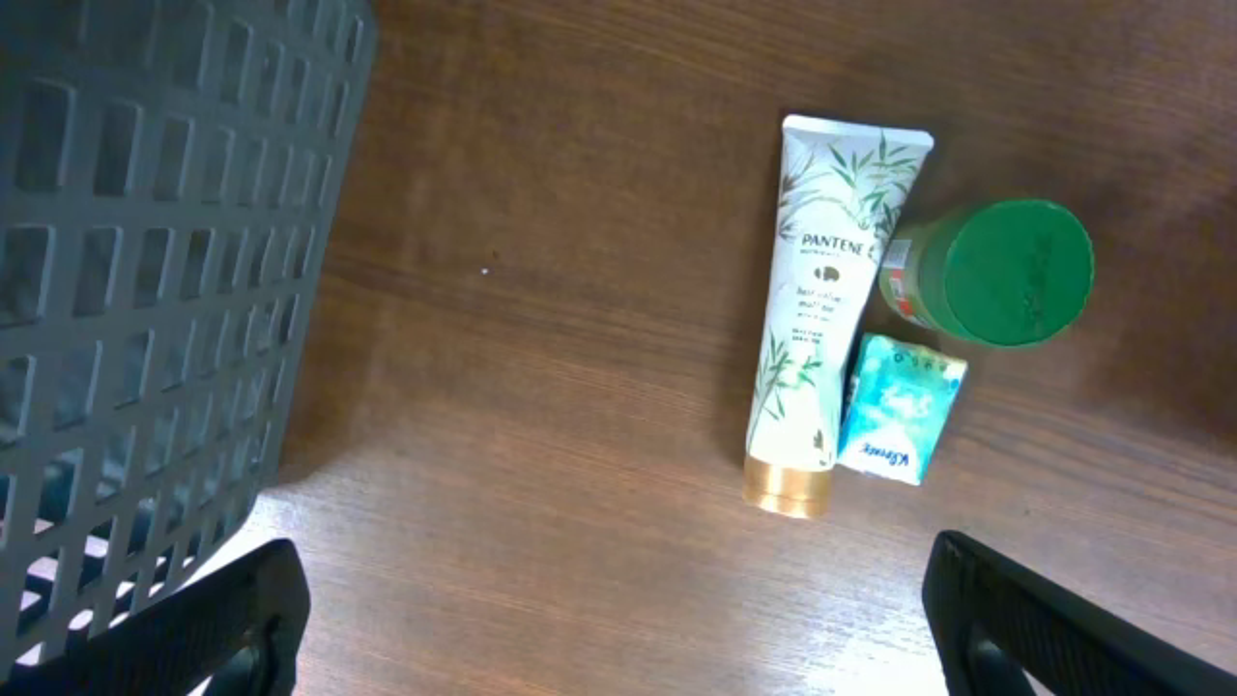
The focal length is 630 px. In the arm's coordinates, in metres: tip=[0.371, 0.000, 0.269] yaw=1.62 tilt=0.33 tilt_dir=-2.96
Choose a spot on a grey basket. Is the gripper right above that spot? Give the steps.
Grey basket: at (182, 99)
Where the gripper would land: (640, 344)
Gap right in the picture ≈ -0.143 m
Gap up in the picture ≈ 0.097 m
Picture right, in the arm's axes = (cos(yaw), sin(yaw)) = (cos(1.62), sin(1.62)) = (-0.049, 0.999)
Picture up, in the arm's axes = (-sin(yaw), cos(yaw)) = (-0.999, -0.049)
Move = gap right × picture right + gap up × picture up = -0.143 × (-0.049, 0.999) + 0.097 × (-0.999, -0.049) = (-0.090, -0.148) m
New position = tip + move = (0.371, 0.000) + (-0.090, -0.148) = (0.281, -0.148) m
Distance to move = √((-0.090)² + (-0.148)²) = 0.173 m
Lined up (within 0.02 m)? 0.173 ≥ 0.02, so no
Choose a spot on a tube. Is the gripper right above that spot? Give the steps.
Tube: at (853, 163)
Where the gripper would land: (640, 344)
Gap right in the picture ≈ 0.109 m
Gap up in the picture ≈ 0.100 m
Picture right, in the arm's axes = (cos(yaw), sin(yaw)) = (cos(1.62), sin(1.62)) = (-0.049, 0.999)
Picture up, in the arm's axes = (-sin(yaw), cos(yaw)) = (-0.999, -0.049)
Move = gap right × picture right + gap up × picture up = 0.109 × (-0.049, 0.999) + 0.100 × (-0.999, -0.049) = (-0.105, 0.104) m
New position = tip + move = (0.371, 0.000) + (-0.105, 0.104) = (0.266, 0.104) m
Distance to move = √((-0.105)² + 0.104²) = 0.148 m
Lined up (within 0.02 m)? 0.148 ≥ 0.02, so no
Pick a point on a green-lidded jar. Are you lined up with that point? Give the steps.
Green-lidded jar: at (990, 269)
Where the gripper would land: (640, 344)
Gap right in the picture ≈ 0.153 m
Gap up in the picture ≈ 0.046 m
Picture right, in the arm's axes = (cos(yaw), sin(yaw)) = (cos(1.62), sin(1.62)) = (-0.049, 0.999)
Picture up, in the arm's axes = (-sin(yaw), cos(yaw)) = (-0.999, -0.049)
Move = gap right × picture right + gap up × picture up = 0.153 × (-0.049, 0.999) + 0.046 × (-0.999, -0.049) = (-0.053, 0.151) m
New position = tip + move = (0.371, 0.000) + (-0.053, 0.151) = (0.318, 0.151) m
Distance to move = √((-0.053)² + 0.151²) = 0.160 m
Lined up (within 0.02 m)? 0.160 ≥ 0.02, so no
